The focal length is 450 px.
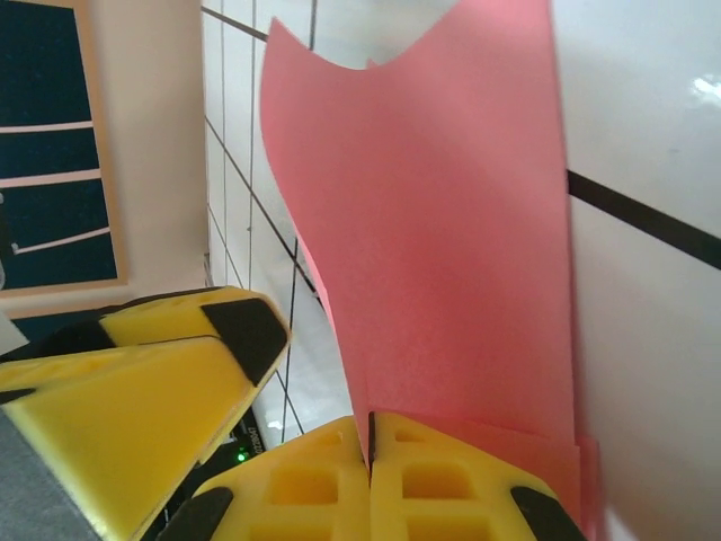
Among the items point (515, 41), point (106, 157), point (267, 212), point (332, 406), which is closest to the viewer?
point (515, 41)

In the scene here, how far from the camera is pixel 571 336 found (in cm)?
8.7

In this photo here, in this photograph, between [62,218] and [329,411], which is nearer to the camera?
[329,411]

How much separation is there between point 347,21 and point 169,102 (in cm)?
40.2

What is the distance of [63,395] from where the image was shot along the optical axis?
0.083 meters

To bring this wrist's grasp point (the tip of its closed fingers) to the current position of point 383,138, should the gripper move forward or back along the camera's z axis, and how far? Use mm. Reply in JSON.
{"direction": "forward", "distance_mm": 21}

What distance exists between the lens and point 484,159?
98mm

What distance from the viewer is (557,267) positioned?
87 mm

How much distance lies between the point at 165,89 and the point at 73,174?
0.458 feet

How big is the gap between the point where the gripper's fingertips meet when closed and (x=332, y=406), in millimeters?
126

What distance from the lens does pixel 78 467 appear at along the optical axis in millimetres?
82

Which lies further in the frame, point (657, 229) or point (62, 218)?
point (62, 218)

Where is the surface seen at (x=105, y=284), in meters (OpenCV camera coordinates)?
(-0.331, 0.012, 0.574)

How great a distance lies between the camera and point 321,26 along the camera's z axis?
0.176m

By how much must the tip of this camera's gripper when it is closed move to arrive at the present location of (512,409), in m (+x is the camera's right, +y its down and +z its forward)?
(0.031, -0.005, 0.004)

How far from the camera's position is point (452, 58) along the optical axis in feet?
0.335

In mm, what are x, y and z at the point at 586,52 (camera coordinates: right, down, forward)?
(40, -39, 77)

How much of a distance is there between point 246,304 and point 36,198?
492 millimetres

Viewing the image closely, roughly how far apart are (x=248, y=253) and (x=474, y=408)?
27.6 cm

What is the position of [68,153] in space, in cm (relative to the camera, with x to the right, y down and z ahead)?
(-31.7, -13.2, 47.8)

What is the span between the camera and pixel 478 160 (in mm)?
99

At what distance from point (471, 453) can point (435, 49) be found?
9.0cm

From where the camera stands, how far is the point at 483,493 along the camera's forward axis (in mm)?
61

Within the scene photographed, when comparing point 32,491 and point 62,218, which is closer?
point 32,491

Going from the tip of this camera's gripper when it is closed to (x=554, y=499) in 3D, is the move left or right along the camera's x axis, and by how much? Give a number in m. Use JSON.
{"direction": "right", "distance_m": 0.024}

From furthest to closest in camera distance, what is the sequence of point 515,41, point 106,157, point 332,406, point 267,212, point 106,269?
point 106,269
point 106,157
point 267,212
point 332,406
point 515,41

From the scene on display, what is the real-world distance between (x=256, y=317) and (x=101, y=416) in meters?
0.052
